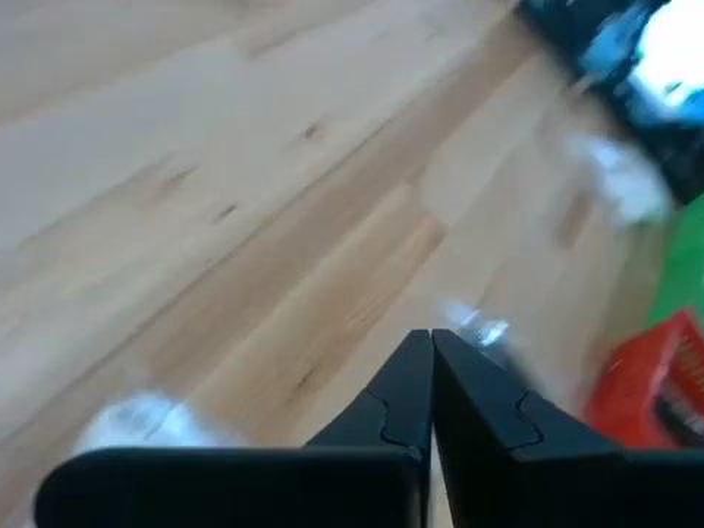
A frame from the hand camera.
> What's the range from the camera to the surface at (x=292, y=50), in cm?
The camera is 29.8 centimetres from the surface at (x=292, y=50).
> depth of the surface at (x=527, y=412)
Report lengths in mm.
The surface at (x=527, y=412) sits about 65 millimetres away.
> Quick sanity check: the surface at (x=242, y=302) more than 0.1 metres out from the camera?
yes
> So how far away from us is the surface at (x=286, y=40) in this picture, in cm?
Roughly 29.9 centimetres.
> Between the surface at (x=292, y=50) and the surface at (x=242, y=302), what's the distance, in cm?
approx 16.7 centimetres
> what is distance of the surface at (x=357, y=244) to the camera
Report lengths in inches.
10.6 inches, roughly.
